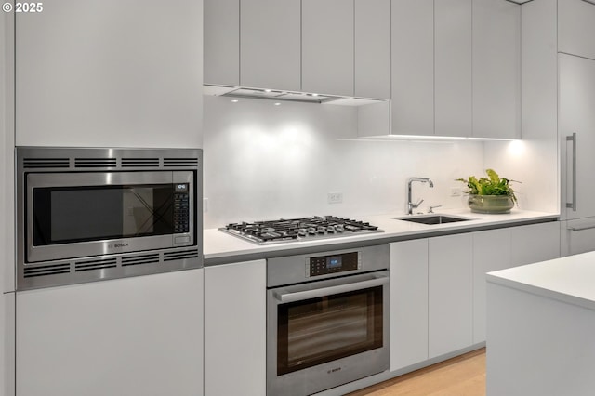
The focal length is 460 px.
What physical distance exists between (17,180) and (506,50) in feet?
11.9

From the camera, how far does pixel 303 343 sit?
2.47 m

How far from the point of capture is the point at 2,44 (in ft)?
5.57

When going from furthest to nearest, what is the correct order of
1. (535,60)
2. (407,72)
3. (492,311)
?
(535,60) → (407,72) → (492,311)

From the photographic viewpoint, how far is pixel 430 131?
332 centimetres

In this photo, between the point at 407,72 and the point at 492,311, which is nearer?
the point at 492,311

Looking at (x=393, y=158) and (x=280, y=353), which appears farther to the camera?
(x=393, y=158)

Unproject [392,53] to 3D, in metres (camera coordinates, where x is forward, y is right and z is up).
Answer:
(3.11, 0.64, 0.97)

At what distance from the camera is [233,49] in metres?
2.50

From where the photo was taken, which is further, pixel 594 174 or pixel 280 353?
pixel 594 174

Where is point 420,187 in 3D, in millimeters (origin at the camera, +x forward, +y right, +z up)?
(3812, 1016, 88)

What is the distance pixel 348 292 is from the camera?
2.59 meters

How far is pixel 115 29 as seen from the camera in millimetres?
1917

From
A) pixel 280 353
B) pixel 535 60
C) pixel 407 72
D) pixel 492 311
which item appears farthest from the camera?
pixel 535 60

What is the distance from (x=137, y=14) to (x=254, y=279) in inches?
51.7

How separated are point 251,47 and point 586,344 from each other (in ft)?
6.73

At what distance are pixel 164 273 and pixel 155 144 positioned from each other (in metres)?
0.57

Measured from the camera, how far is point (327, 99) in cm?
309

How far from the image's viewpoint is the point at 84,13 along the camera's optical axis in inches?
72.7

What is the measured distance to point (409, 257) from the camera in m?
2.85

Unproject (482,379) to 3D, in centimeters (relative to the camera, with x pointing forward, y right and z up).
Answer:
(288, 115, -113)

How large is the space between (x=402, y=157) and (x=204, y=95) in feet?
5.50

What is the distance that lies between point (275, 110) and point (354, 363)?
166 centimetres
